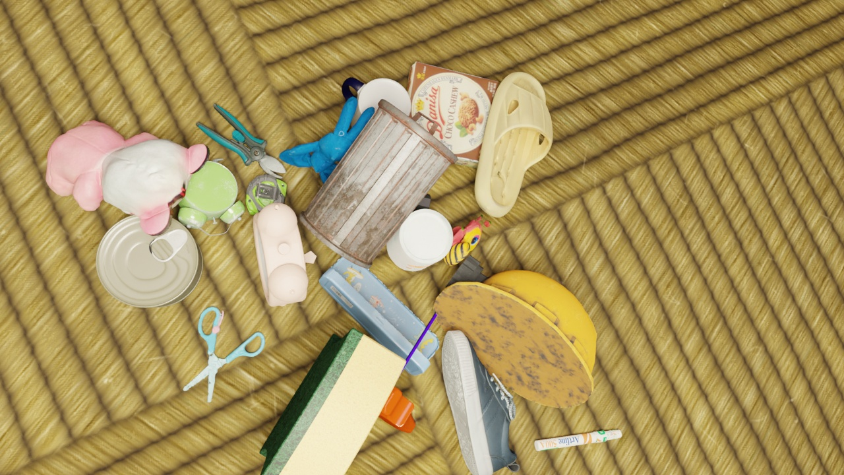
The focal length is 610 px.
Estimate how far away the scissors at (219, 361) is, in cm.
87.7
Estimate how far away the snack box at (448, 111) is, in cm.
98.4
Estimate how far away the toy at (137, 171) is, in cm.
81.0
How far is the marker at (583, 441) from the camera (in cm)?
96.9
